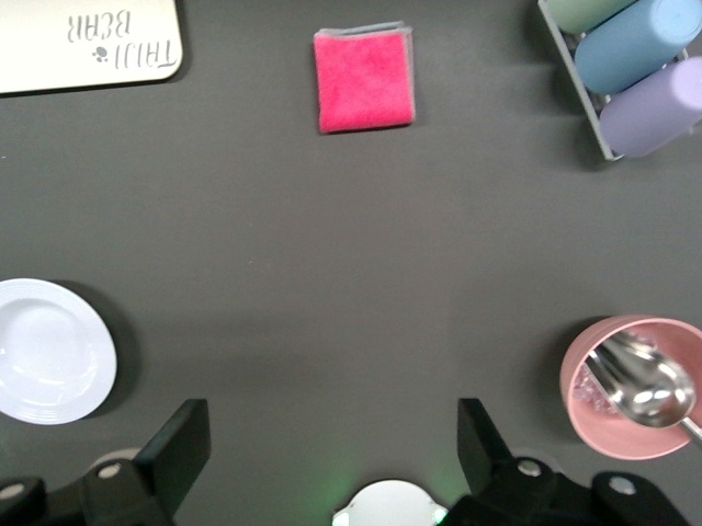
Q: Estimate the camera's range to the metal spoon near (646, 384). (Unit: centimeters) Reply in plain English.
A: The depth is 54.9 cm.
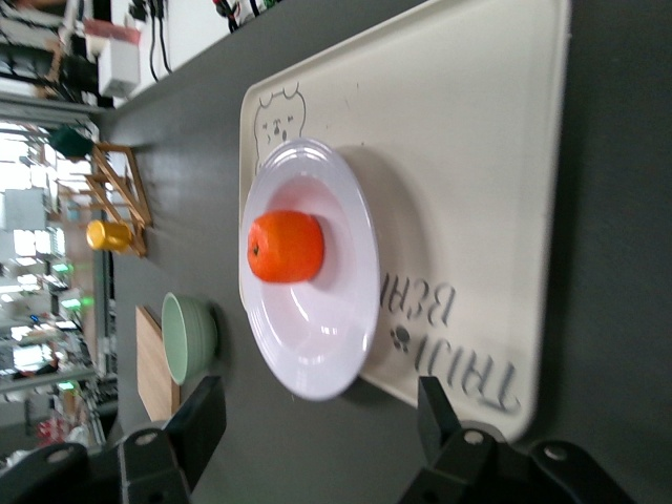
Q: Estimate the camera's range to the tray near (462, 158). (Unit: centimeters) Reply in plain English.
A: The depth is 25.4 cm.
